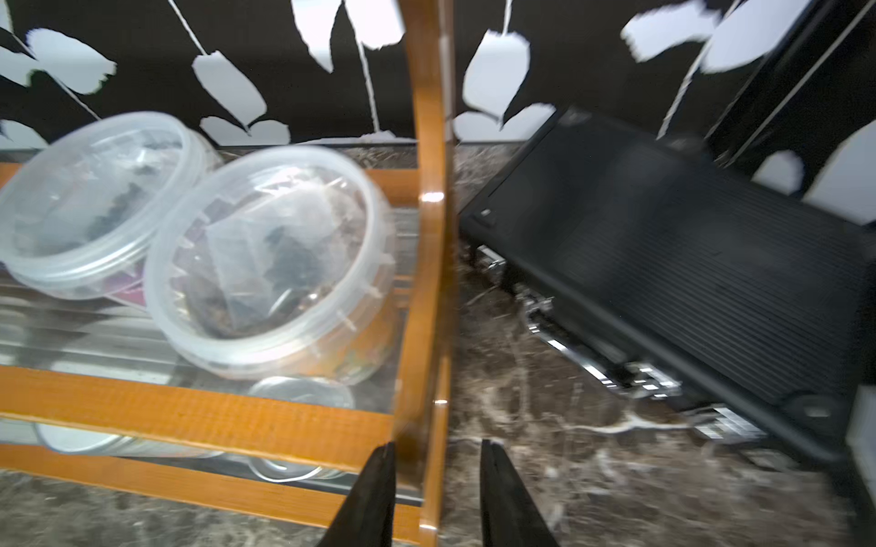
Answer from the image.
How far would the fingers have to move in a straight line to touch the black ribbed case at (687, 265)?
256 millimetres
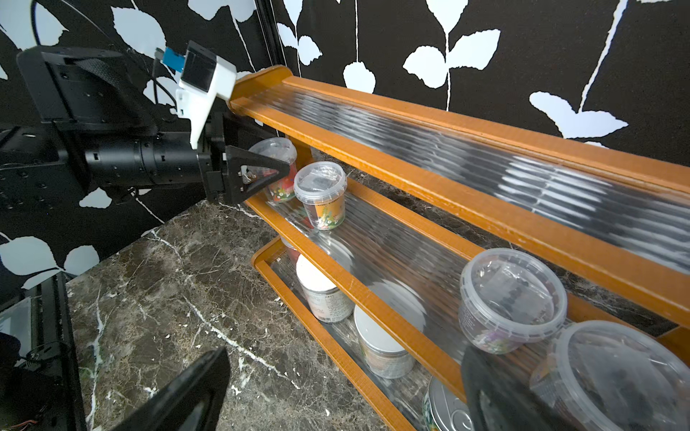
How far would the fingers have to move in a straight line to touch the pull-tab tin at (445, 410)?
235 millimetres
